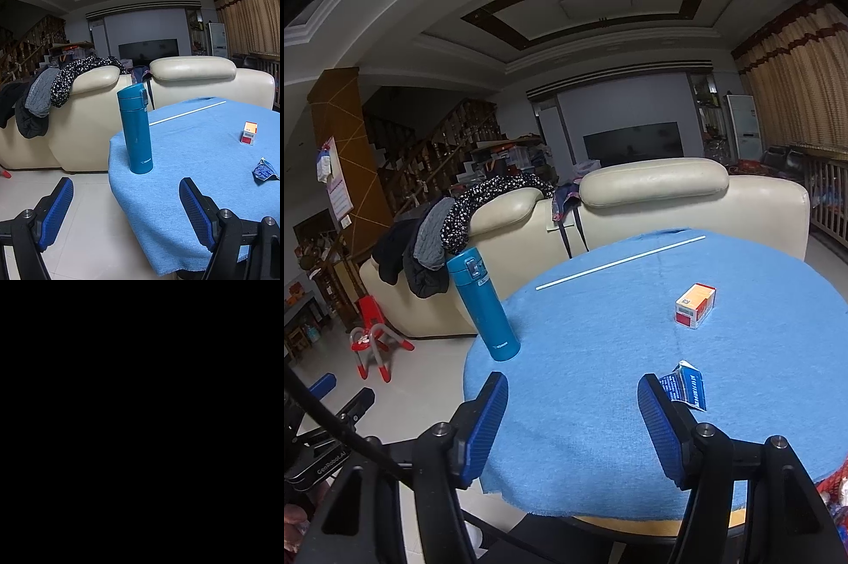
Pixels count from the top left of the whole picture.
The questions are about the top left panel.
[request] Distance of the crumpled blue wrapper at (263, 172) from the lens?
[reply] I'd say 30.2 cm.
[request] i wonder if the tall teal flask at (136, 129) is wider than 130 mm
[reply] No.
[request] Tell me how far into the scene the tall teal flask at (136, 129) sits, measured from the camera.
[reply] About 38.2 cm.
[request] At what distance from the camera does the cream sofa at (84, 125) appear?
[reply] Roughly 105.8 cm.
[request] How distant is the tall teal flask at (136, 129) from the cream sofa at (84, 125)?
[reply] Estimated: 73.5 cm.
